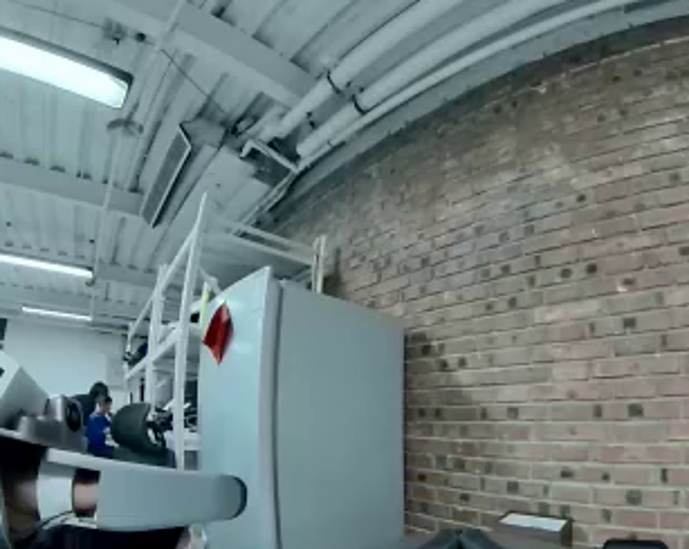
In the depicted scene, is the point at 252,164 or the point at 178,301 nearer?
the point at 252,164

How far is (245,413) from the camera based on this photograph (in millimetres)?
852

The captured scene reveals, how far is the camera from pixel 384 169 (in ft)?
5.713

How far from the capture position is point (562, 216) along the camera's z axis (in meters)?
0.932

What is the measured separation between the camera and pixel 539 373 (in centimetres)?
83.2

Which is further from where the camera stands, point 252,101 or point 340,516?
point 252,101

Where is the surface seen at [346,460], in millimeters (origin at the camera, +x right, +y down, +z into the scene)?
(-19, 533, 912)

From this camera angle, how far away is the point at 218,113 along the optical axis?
2260 mm

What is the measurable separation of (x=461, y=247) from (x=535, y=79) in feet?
2.536

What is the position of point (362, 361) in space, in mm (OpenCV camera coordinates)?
(49, 270, 1055)

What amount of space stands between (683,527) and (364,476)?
0.919 metres

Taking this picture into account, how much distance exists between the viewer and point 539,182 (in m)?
1.035

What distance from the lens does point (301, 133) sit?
1992 millimetres

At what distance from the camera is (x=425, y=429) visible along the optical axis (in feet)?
3.582

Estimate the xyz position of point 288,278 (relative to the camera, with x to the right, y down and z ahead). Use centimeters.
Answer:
(-29.9, 2.0, 191.0)

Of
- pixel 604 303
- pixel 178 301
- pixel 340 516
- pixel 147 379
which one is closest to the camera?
pixel 604 303

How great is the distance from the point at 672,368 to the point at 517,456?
1.676ft

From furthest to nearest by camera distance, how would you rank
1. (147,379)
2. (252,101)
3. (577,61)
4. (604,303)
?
(252,101) → (147,379) → (577,61) → (604,303)

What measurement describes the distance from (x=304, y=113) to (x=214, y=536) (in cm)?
179.9

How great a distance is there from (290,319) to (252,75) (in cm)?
140.7

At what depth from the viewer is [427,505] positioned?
0.985 metres

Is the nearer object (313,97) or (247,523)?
(247,523)

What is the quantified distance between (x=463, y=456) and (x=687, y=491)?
68.3 cm
